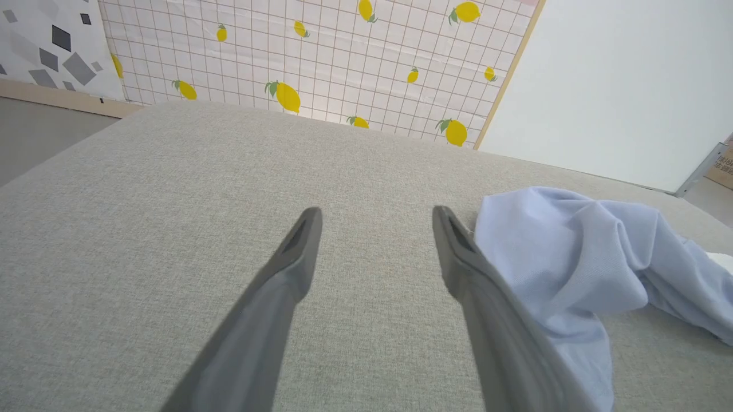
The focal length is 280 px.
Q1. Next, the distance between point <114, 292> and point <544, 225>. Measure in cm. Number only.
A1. 32.1

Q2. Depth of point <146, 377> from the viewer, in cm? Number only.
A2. 14.8

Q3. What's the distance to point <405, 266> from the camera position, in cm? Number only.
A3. 23.6

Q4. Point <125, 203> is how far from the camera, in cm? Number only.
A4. 23.5

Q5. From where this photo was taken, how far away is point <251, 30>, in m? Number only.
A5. 0.809

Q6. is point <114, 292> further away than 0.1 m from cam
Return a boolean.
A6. True

